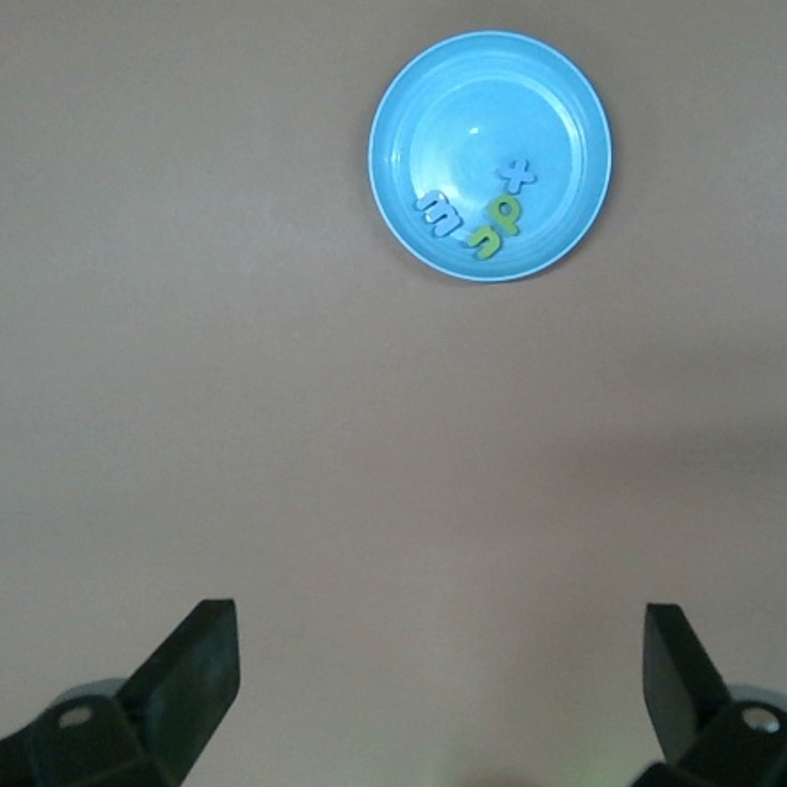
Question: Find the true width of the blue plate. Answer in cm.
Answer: 20.1cm

